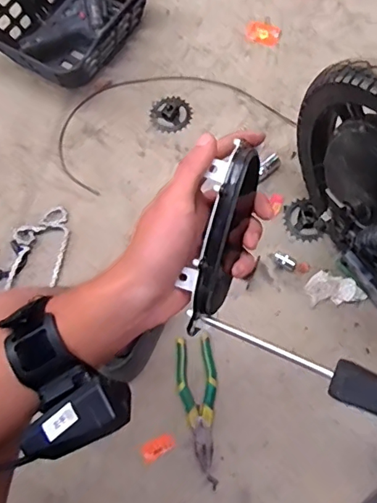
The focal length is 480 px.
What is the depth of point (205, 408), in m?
0.757
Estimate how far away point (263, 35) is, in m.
1.092
